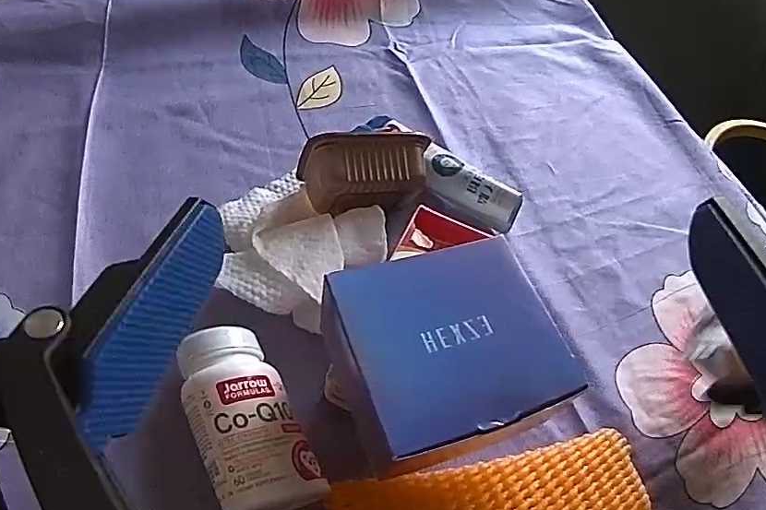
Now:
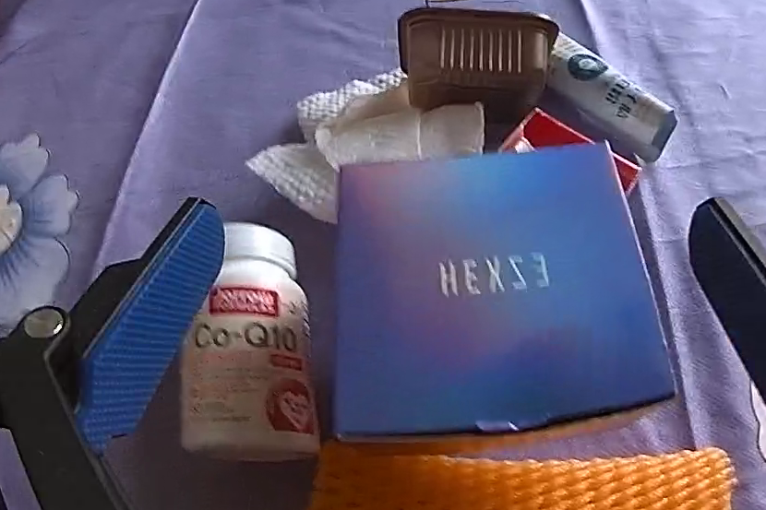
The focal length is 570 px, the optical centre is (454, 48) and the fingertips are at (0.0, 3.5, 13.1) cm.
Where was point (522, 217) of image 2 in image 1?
[463, 294]
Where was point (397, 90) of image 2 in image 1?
[297, 196]
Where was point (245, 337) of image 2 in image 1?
[258, 415]
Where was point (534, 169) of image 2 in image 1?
[460, 261]
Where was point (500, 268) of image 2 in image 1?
[459, 329]
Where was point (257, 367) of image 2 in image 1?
[276, 436]
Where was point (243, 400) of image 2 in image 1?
[274, 464]
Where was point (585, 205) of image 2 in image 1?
[499, 280]
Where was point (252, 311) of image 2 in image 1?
[255, 394]
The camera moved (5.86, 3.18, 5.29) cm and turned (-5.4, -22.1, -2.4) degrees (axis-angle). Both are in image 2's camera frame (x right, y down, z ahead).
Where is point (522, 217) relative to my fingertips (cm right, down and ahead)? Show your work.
Match in image 1: (463, 294)
Lens distortion: significant, but it mostly cancels in the depth
Corrected for the turn = (463, 294) rotated by (5.4, 22.1, 2.4) degrees = (681, 254)
Parallax in x = 681 − 522 = 159 px
Pixels from centre = 681 − 454 = 227 px
Depth = (focal length × move right − pixels from centre × move ahead) / parallax = (570 × 5.86 − 227 × 5.29) / 159 = (3340.2 − 1200.83) / 159 = 2139.37 / 159 = 13.5 cm
Right of the camera ≈ 1.7 cm
Down from the camera ≈ 4.2 cm
From the fingertips = (right, down, depth) − fingertips = (1.7, 4.2, 13.5) − (0.0, 3.5, 13.1) = (1.7, 0.7, 0.4) cm
If I closed now, would that point be between the fingertips? yes
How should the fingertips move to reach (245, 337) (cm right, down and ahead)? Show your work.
Match in image 1: (258, 415)
Lens distortion: too large to triangulate
Depth by eye ≈ 15.2 cm
Right of the camera ≈ -6.5 cm
Down from the camera ≈ 9.0 cm
From the fingertips = (right, down, depth) − fingertips = (-6.5, 9.0, 15.2) − (0.0, 3.5, 13.1) = (-6.5, 5.5, 2.1) cm
If I closed now, would that point be between the fingertips? no
